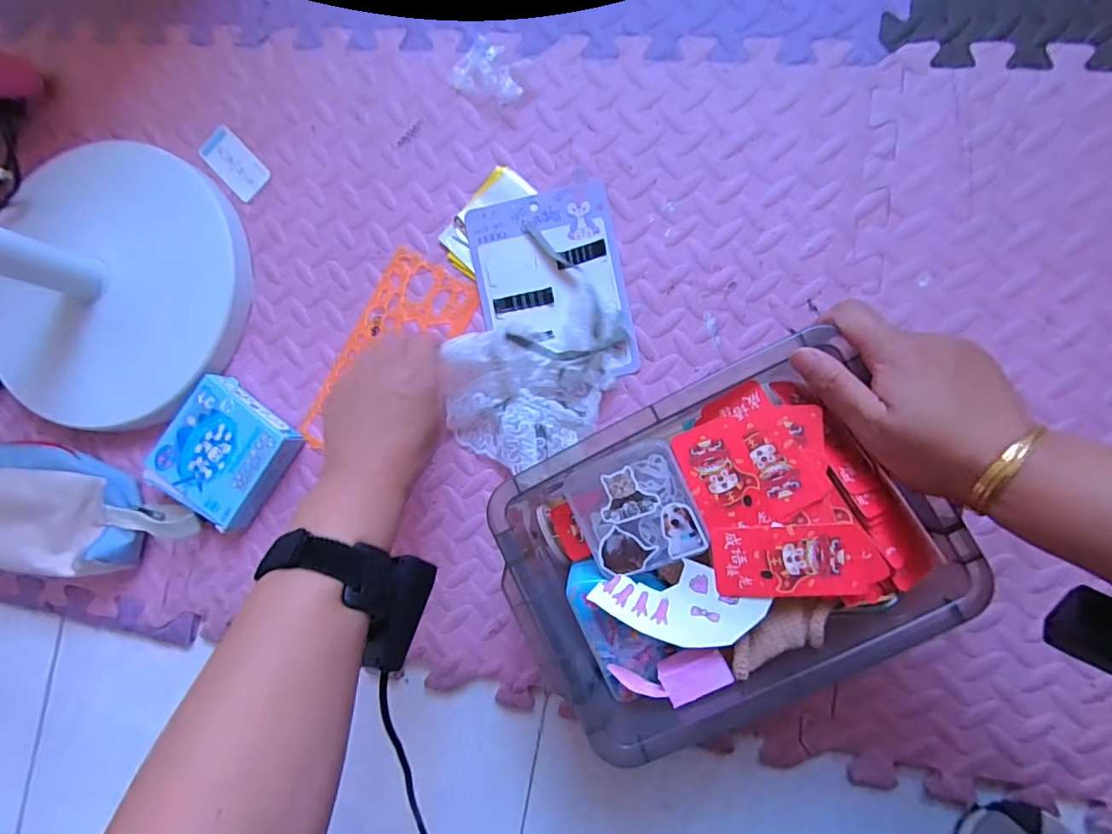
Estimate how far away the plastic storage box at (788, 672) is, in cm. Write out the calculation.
Edge pixels: (562, 698), (951, 504)
True size: about 28.4 cm
Size in pixels = sqrt((951 - 562)^2 + (698 - 504)^2) = 435 px
Focal length: about 520 px
Depth = focal length * true size / size in pixels = 520 * 28.4 / 435 = 33.9 cm
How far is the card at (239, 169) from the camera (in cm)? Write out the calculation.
Edge pixels: (209, 136), (261, 190)
True size: about 7.5 cm
Size in pixels = sqrt((261 - 209)^2 + (190 - 136)^2) = 75 px
Depth = focal length * true size / size in pixels = 520 * 7.5 / 75 = 52.0 cm
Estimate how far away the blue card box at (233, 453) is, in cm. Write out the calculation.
Edge pixels: (259, 402), (187, 507)
True size: about 11.9 cm
Size in pixels = sqrt((259 - 187)^2 + (507 - 402)^2) = 127 px
Depth = focal length * true size / size in pixels = 520 * 11.9 / 127 = 48.7 cm
